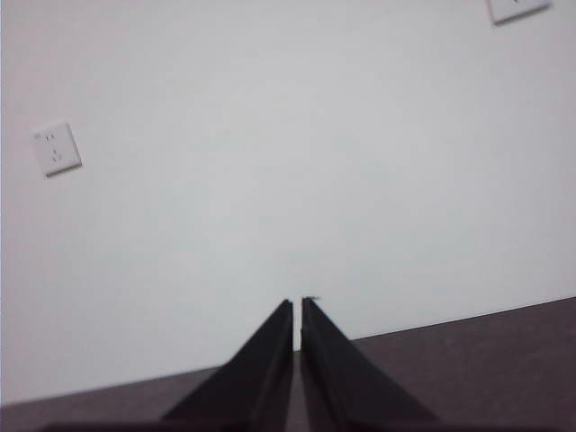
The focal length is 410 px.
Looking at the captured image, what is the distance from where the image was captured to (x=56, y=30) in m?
0.796

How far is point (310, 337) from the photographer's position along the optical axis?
98 mm

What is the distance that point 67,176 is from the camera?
32.53 inches

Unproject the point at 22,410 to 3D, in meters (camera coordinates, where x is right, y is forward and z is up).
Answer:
(-0.572, 0.849, -0.411)

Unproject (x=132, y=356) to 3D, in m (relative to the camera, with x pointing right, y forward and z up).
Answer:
(-0.339, 0.850, -0.295)

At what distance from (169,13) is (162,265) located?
1.571 feet

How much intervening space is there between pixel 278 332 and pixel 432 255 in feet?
2.191

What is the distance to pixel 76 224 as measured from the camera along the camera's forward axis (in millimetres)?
835

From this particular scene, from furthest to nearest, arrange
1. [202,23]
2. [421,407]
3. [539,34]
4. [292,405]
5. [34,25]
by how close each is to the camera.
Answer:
[34,25] → [202,23] → [539,34] → [292,405] → [421,407]

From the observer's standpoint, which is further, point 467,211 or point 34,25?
point 34,25

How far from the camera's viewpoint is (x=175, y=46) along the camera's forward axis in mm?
759

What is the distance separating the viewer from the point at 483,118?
686 millimetres

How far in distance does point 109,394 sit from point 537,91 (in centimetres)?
96.5

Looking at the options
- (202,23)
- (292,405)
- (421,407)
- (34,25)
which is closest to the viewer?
(421,407)

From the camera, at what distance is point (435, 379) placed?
1.876ft

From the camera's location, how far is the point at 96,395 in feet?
2.744

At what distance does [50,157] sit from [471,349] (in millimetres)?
853

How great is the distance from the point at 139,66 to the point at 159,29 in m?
0.078

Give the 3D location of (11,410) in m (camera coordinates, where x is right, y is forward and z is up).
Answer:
(-0.611, 0.868, -0.421)

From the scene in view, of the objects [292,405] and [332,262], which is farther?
[332,262]

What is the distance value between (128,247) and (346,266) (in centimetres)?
43.8

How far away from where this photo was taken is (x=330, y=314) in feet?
2.511

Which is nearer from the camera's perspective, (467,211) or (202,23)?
(467,211)
